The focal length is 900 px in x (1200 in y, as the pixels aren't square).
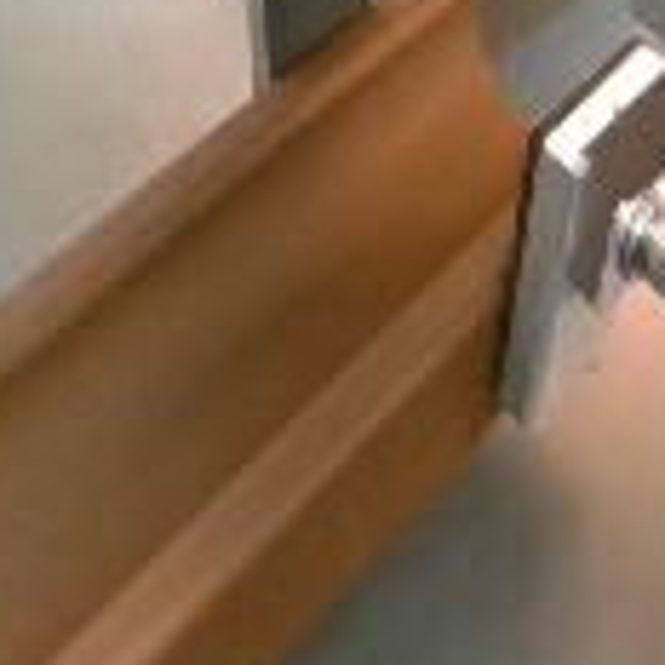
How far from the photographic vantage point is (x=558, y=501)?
16.5 centimetres

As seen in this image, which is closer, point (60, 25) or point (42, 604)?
point (42, 604)

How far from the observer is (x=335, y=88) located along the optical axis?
161mm

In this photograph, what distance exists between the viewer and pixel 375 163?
16.4 cm

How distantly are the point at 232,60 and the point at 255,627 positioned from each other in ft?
0.419

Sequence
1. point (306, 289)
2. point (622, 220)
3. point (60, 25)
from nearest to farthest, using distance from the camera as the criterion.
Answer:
point (622, 220) → point (306, 289) → point (60, 25)

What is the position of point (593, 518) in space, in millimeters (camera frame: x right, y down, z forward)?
(48, 26, 163)

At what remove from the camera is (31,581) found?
127 mm

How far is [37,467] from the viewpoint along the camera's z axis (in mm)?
132

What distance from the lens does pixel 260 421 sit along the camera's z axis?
142mm

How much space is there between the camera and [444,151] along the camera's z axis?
0.170 m

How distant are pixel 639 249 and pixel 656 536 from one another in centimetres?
5.5

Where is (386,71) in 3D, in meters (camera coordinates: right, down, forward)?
(0.010, -0.036, 0.167)

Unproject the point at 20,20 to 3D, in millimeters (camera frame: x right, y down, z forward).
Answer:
(-78, -58, 231)

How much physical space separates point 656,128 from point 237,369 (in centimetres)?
6.8

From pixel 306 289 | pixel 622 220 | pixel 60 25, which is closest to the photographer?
pixel 622 220

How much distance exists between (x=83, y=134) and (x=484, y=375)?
11.3 cm

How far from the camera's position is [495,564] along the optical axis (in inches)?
6.25

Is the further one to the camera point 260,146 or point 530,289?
point 260,146

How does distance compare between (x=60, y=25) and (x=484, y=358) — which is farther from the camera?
(x=60, y=25)

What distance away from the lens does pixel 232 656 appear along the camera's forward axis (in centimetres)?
12.5

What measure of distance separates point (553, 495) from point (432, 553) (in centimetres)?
2.5
